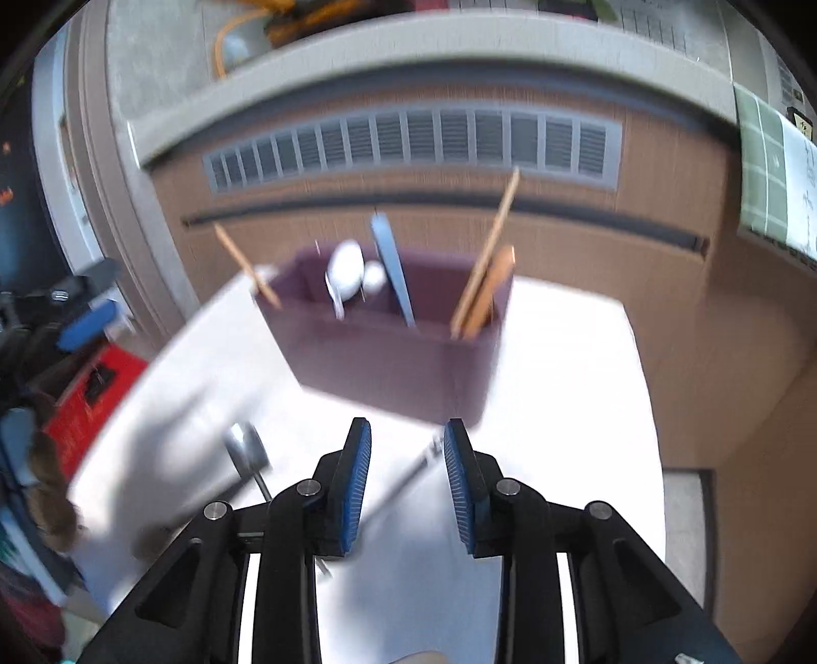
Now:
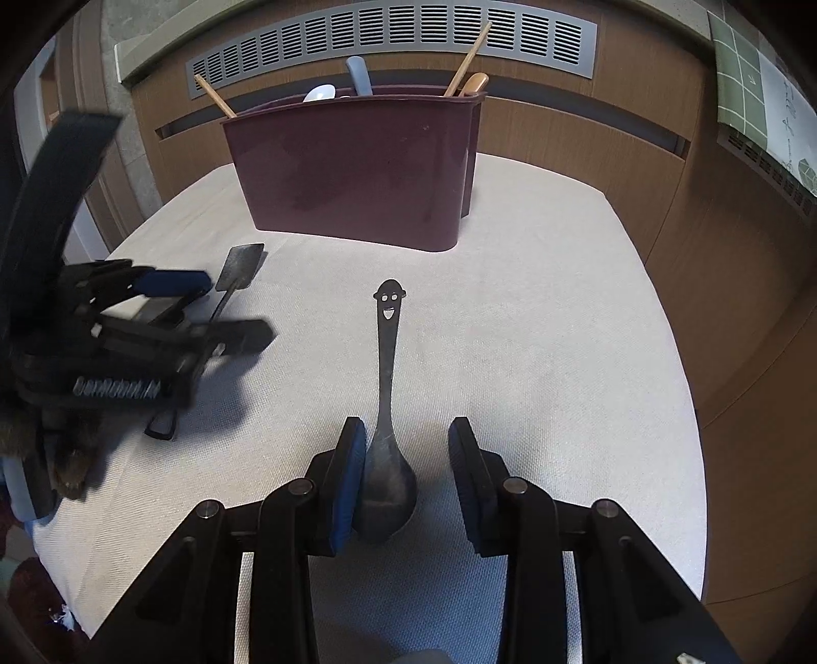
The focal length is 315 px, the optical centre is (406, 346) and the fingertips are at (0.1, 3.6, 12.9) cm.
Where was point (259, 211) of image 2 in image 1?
[298, 368]
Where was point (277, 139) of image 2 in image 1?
[308, 324]
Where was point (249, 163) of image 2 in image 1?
[283, 330]
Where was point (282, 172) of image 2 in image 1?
[317, 346]
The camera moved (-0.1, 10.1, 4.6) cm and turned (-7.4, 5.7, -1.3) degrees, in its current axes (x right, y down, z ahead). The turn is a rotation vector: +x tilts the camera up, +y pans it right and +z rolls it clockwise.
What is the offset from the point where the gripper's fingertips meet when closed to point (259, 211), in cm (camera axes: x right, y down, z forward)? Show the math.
Match in image 1: (298, 368)
Lens distortion: too large to triangulate
Estimated depth: about 22.2 cm
Right of the camera: about -12.2 cm
Down from the camera: about -11.1 cm
From the fingertips = (right, down, depth) - fingertips = (-12.2, -11.1, 22.2) - (0.1, 3.6, 12.9) = (-12.3, -14.7, 9.3) cm
Would the fingertips close on that exact spot? no
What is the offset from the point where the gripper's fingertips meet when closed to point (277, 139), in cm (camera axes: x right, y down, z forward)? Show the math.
Match in image 1: (308, 324)
Lens distortion: too large to triangulate
Estimated depth: about 16.4 cm
Right of the camera: about -8.7 cm
Down from the camera: about -13.9 cm
From the fingertips = (right, down, depth) - fingertips = (-8.7, -13.9, 16.4) - (0.1, 3.6, 12.9) = (-8.8, -17.5, 3.5) cm
Would the fingertips close on that exact spot? no
